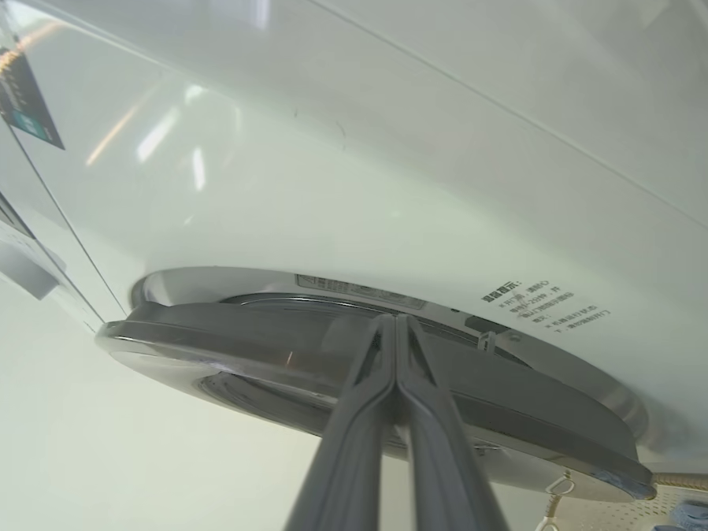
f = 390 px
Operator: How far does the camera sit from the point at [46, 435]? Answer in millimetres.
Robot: Roughly 900 millimetres
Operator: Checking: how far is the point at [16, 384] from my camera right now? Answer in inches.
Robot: Roughly 34.7 inches
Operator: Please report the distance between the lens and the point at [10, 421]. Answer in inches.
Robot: Roughly 35.4 inches
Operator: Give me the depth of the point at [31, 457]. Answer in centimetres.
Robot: Roughly 90.6 centimetres
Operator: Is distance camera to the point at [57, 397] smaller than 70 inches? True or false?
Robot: True
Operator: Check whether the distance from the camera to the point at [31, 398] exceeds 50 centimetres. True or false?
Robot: True
